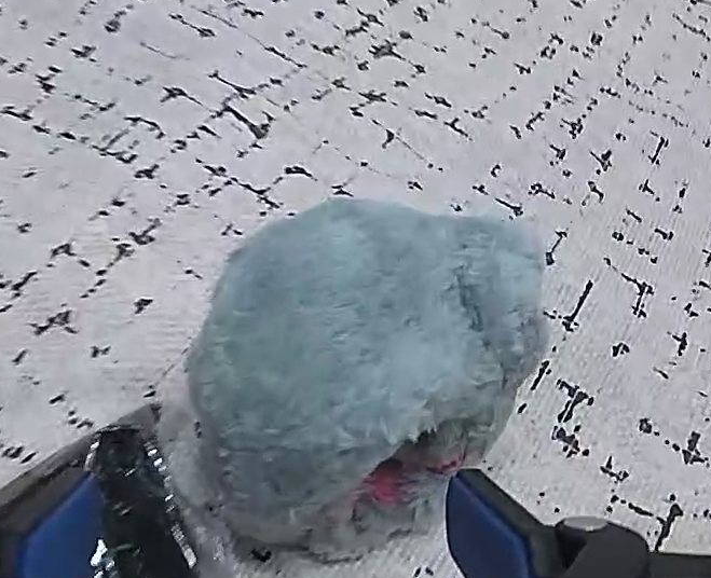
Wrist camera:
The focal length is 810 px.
- What is the direct line distance between the fluffy blue-grey plush toy at (359, 373) and the patterned bedspread at (178, 59)?
- ~210 millimeters.
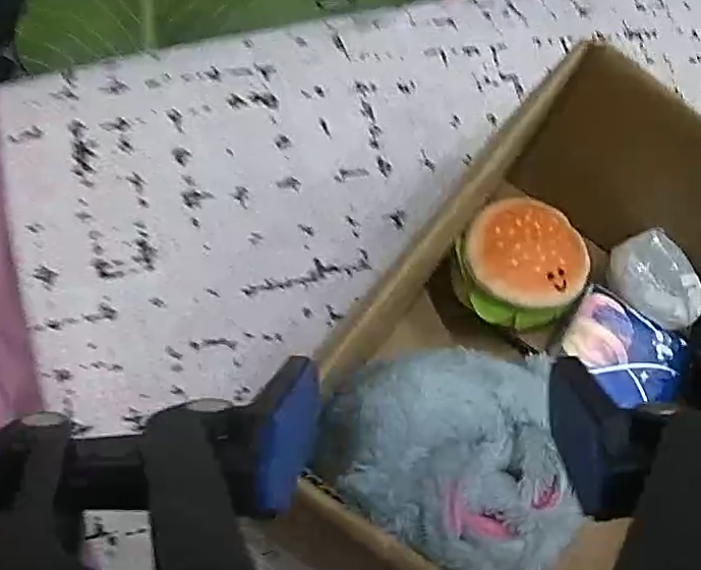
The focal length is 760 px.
- What is the direct line distance between the blue tissue pack at (623, 345) and the white bag at (655, 276)?
- ~32 millimeters.
